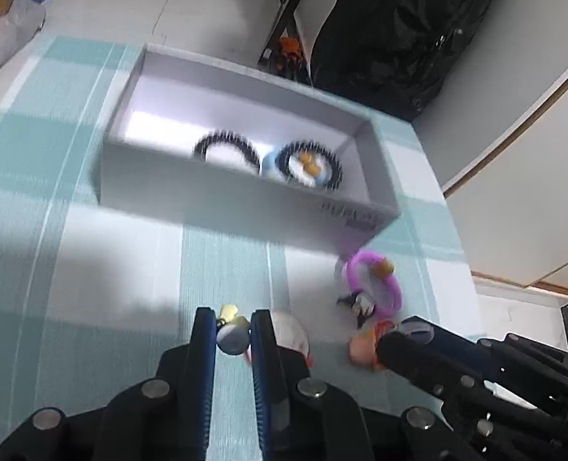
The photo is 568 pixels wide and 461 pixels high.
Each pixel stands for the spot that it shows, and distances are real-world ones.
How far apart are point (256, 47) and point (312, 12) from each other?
0.842ft

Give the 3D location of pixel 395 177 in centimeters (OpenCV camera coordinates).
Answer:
(11.7, -5.4, 35.0)

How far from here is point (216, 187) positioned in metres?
0.185

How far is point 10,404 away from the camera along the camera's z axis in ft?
0.380

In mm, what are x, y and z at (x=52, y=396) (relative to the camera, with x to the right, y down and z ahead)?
(-110, 82, 130)

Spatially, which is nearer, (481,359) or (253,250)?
(481,359)

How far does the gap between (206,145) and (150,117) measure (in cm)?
5.1

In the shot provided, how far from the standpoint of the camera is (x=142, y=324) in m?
0.172

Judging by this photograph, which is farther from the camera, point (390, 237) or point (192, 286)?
point (390, 237)

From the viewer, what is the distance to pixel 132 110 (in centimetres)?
22.9

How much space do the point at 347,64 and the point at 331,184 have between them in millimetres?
373

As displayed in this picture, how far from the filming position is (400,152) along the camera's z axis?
38.2 cm

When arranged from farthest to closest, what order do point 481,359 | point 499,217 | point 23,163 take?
point 499,217 > point 23,163 > point 481,359

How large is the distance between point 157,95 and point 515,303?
4.663ft

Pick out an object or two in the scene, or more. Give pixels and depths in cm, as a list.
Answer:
- open grey box [247,197]: 19.4 cm
- black bag [413,11]: 41.7 cm
- teal-and-white cloth [59,275]: 16.2 cm

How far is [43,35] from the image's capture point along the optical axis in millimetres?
785

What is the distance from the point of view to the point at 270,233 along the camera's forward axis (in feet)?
0.745

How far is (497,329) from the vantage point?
1.017m
